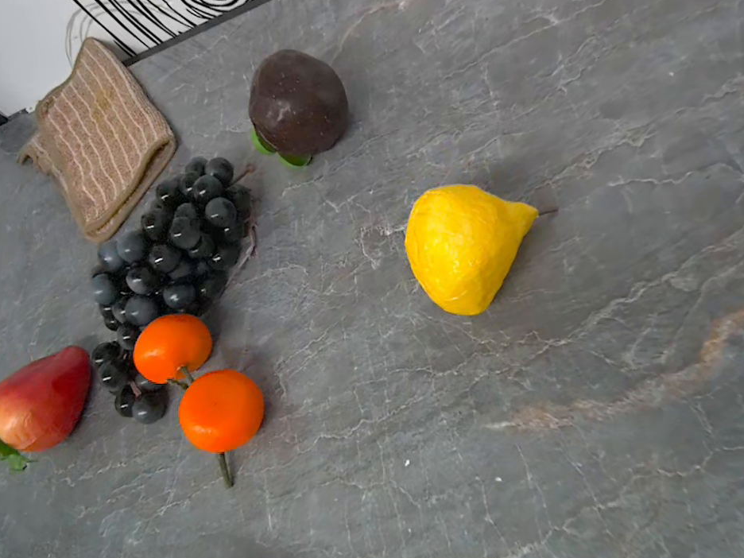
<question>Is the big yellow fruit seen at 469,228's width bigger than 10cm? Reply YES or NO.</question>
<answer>NO</answer>
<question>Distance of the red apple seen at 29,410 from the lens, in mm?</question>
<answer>357mm</answer>
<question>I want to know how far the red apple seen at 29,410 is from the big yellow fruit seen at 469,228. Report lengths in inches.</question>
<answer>12.8in</answer>
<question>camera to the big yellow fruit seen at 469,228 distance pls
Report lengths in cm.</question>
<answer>22.6cm</answer>
